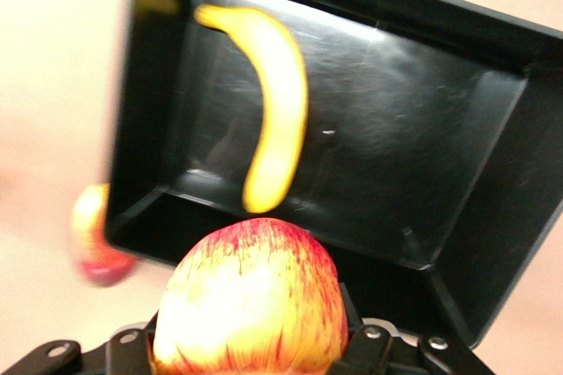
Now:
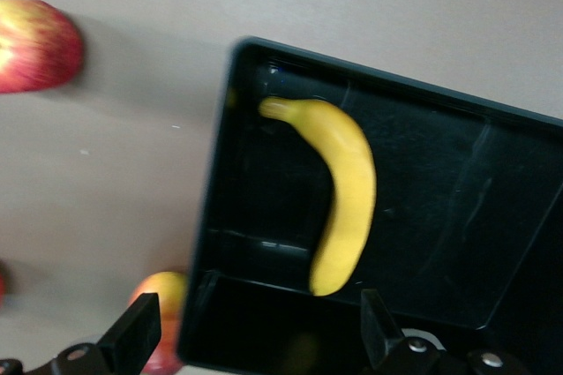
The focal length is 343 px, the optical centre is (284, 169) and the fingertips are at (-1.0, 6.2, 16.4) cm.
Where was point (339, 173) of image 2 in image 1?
[267, 82]
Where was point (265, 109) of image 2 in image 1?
[201, 16]
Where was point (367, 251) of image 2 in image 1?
[308, 174]
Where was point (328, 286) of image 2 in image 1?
[259, 200]
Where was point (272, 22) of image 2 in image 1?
out of view
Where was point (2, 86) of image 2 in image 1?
out of view
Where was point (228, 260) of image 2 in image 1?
[174, 177]
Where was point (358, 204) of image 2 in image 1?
[286, 113]
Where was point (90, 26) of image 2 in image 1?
out of view
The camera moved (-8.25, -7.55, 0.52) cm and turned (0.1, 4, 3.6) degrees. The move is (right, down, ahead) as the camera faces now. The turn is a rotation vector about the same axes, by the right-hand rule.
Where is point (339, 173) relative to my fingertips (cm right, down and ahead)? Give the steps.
In image 1: (267, 82)
Lens distortion: small
Corrected for the turn = (267, 82) rotated by (-0.1, -4, -3.6) degrees = (237, 84)
Shift in x = 237 - 339 = -102 px
Pixels from centre = 237 - 284 = -47 px
Depth = (focal length * move right - pixels from centre * move ahead) / shift = (343 * (-8.25) - (-47) * 0.52) / (-102) = (-2829.75 - (-24.44)) / (-102) = -2805.31 / (-102) = 27.5 cm
Right of the camera = (x - centre x) * depth / focal length = (339 - 284) * 27.5 / 343 = 4.4 cm
Down from the camera = (y - centre y) * depth / focal length = (173 - 169) * 27.5 / 343 = 0.3 cm
Offset = (right, down, depth) - fingertips = (4.4, 0.3, 27.5) - (-1.0, 6.2, 16.4) = (5.4, -5.9, 11.1) cm
Would closing now pinch that exact spot? no
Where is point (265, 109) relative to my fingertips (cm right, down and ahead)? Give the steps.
In image 1: (201, 16)
Lens distortion: small
Corrected for the turn = (201, 16) rotated by (-0.1, -4, -3.6) degrees = (166, 20)
Shift in x = 166 - 265 = -99 px
Pixels from centre = 166 - 284 = -118 px
Depth = (focal length * move right - pixels from centre * move ahead) / shift = (343 * (-8.25) - (-118) * 0.52) / (-99) = (-2829.75 - (-61.36)) / (-99) = -2768.39 / (-99) = 28.0 cm
Right of the camera = (x - centre x) * depth / focal length = (265 - 284) * 28.0 / 343 = -1.6 cm
Down from the camera = (y - centre y) * depth / focal length = (109 - 169) * 28.0 / 343 = -4.9 cm
Offset = (right, down, depth) - fingertips = (-1.6, -4.9, 28.0) - (-1.0, 6.2, 16.4) = (-0.6, -11.1, 11.6) cm
Would closing now pinch that exact spot? no
